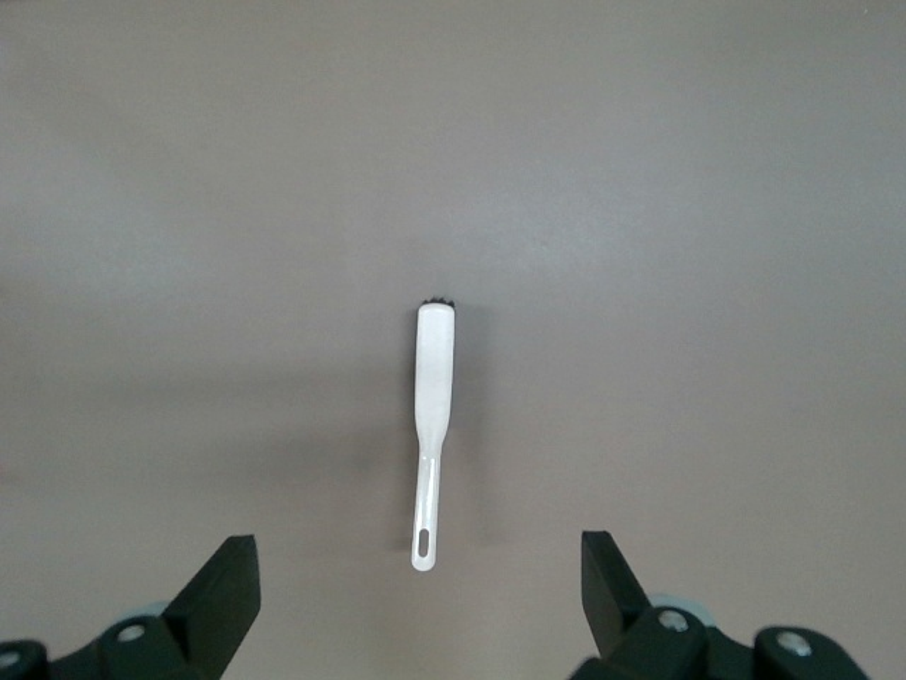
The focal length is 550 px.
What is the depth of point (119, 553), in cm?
65.4
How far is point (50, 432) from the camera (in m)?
0.64
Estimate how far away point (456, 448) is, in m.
0.63
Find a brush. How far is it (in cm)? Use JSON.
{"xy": [431, 425], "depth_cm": 57.5}
